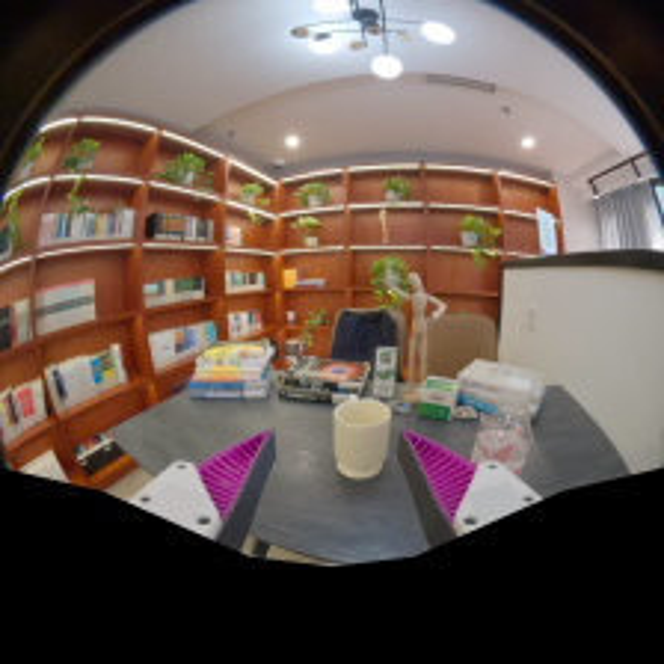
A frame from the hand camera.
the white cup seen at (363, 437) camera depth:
0.34 meters
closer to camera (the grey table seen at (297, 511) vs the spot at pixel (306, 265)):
the grey table seen at (297, 511)
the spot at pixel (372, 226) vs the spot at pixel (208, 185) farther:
the spot at pixel (372, 226)
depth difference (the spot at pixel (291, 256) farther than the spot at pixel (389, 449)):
2.37 meters
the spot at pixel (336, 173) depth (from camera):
2.32 meters
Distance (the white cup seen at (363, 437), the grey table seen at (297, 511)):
0.15 meters
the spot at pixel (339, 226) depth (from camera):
2.59 meters
